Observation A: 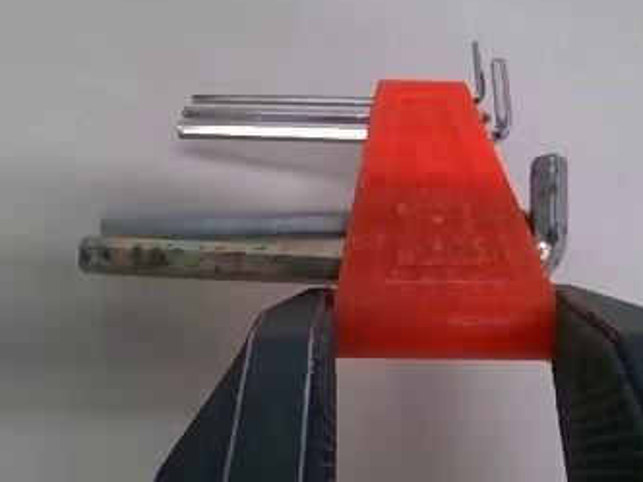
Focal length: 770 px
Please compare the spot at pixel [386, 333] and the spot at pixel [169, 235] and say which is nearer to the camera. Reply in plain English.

In this photo, of the spot at pixel [386, 333] and the spot at pixel [169, 235], the one closer to the camera is the spot at pixel [386, 333].

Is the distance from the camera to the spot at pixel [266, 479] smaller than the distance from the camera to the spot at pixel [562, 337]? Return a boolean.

true

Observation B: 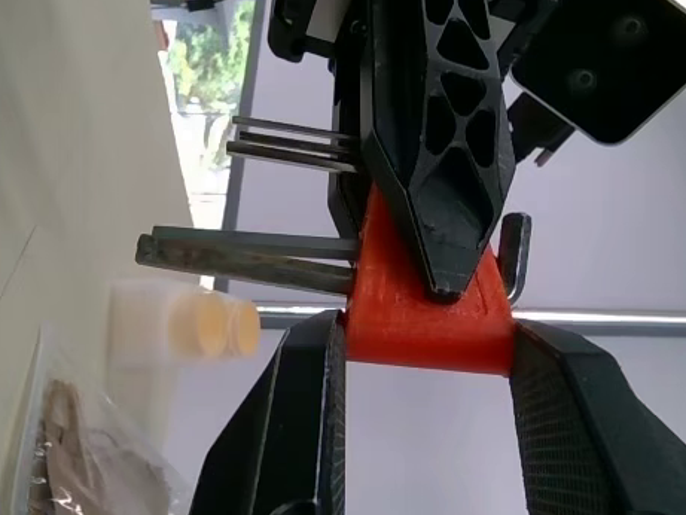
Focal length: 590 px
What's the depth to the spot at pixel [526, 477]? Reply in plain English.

The picture puts the spot at pixel [526, 477] at a depth of 8.4 cm.

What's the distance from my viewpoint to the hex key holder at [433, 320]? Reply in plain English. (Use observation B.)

Looking through the camera, the hex key holder at [433, 320] is about 9.5 cm away.

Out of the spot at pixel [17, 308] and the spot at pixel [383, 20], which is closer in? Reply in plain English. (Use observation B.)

Out of the spot at pixel [17, 308] and the spot at pixel [383, 20], closest to the camera is the spot at pixel [383, 20].

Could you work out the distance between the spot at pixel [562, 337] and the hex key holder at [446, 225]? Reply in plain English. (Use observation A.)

As the crow flies, the spot at pixel [562, 337] to the hex key holder at [446, 225] is 2.4 cm.

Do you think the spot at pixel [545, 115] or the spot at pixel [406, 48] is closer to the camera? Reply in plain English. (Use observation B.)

The nearer to the camera, of the spot at pixel [545, 115] and the spot at pixel [406, 48], is the spot at pixel [406, 48].

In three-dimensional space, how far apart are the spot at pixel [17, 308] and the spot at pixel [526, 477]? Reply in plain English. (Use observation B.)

The direct distance between the spot at pixel [17, 308] and the spot at pixel [526, 477] works out to 31.8 cm.

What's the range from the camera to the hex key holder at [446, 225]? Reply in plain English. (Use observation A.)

Measured from the camera, the hex key holder at [446, 225] is 10.6 cm away.

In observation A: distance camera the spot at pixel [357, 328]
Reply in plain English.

The distance between the camera and the spot at pixel [357, 328] comes out to 9.3 cm.

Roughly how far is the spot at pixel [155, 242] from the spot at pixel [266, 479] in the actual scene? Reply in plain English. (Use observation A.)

Straight-line distance, the spot at pixel [155, 242] to the spot at pixel [266, 479]: 5.1 cm.

